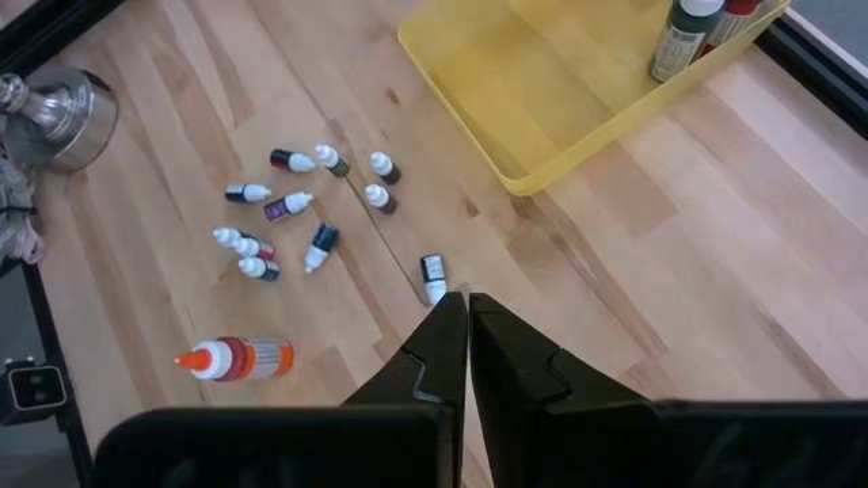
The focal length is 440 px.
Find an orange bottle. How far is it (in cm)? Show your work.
Location: (227, 358)
Opposite edges: (234, 338), (234, 380)
Span in the image = 380 − 338 = 42 px
Actual span ≈ 3.2 cm
Distance from the camera = focal length × actual span / span in the image = 440 × 3.2 / 42 = 33.5 cm
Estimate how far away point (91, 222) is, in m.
0.503
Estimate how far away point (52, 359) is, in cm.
46.6
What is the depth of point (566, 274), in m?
0.366
